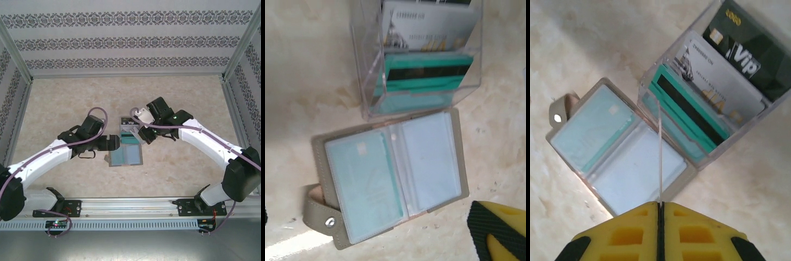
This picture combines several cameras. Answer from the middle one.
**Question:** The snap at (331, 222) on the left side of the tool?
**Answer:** Yes.

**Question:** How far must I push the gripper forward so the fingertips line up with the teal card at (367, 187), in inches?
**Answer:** 3 inches.

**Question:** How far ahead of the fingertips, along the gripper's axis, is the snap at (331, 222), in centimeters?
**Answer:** 6 centimeters.

